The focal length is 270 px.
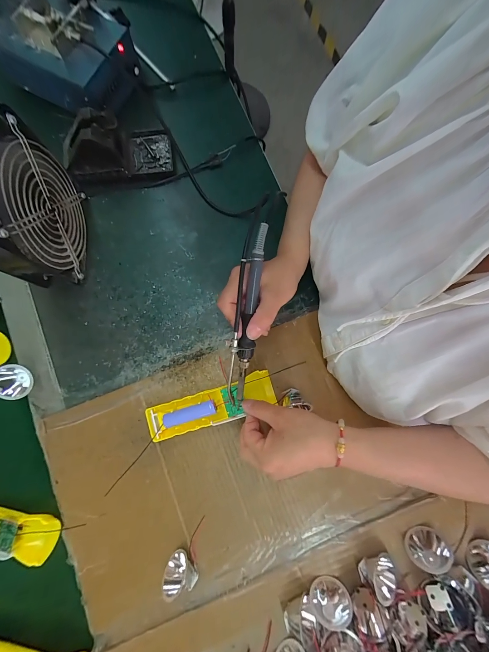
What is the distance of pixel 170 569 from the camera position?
308 millimetres

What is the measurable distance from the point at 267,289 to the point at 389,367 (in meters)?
0.14

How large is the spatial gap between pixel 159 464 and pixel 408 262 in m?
0.35

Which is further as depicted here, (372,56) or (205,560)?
(205,560)

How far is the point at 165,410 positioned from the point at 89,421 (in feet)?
0.32

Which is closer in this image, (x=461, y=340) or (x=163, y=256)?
(x=461, y=340)

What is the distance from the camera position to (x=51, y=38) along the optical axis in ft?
0.92

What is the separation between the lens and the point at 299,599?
0.30 m

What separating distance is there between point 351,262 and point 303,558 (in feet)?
1.12

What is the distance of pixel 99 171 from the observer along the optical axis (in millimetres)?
362

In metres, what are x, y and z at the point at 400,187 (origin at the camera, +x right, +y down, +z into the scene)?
(0.120, -0.107, 0.205)

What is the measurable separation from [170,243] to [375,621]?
1.603ft

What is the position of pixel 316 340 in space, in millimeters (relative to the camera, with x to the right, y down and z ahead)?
(98, 19, 363)

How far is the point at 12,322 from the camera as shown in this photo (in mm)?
343

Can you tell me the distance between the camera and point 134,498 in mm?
329

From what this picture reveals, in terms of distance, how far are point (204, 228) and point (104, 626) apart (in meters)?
0.51

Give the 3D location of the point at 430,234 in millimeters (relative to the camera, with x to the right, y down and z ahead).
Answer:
(138, -68, 197)

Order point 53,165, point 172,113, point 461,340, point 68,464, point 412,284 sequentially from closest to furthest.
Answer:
point 461,340 < point 412,284 < point 53,165 < point 68,464 < point 172,113

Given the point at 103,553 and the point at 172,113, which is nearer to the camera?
the point at 103,553

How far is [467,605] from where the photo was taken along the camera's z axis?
0.27 m

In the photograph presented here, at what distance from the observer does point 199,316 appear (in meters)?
0.38

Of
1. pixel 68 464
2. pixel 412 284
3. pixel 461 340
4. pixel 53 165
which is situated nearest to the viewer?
pixel 461 340

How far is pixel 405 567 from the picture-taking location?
30.5cm
